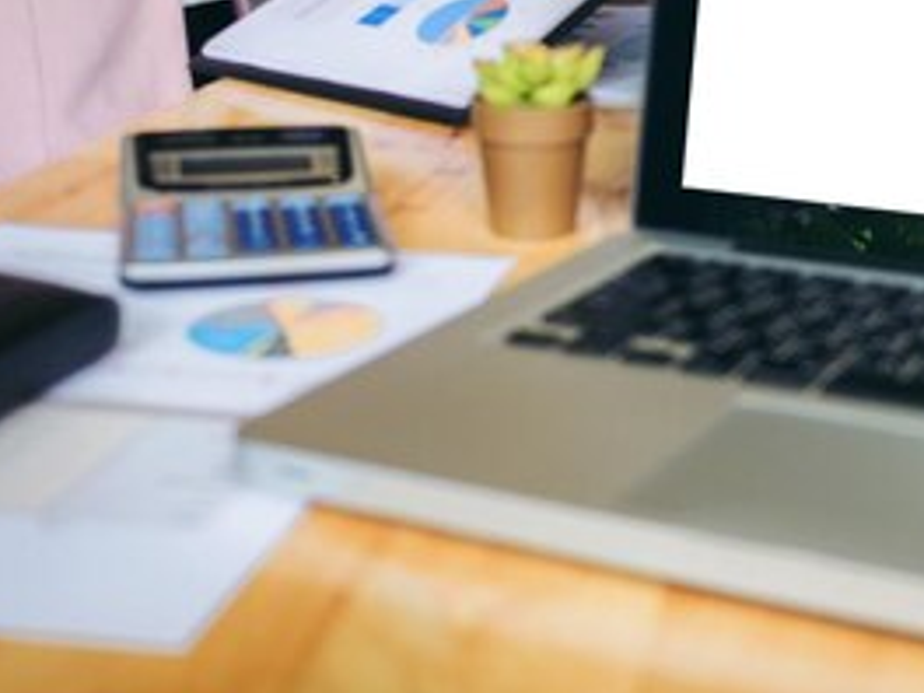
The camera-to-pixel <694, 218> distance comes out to 0.795 m.
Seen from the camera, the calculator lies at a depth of 0.833 m.
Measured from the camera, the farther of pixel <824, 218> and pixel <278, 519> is pixel <824, 218>.
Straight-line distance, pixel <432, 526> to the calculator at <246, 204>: 0.245 m.
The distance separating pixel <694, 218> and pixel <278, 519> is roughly 0.214 m.
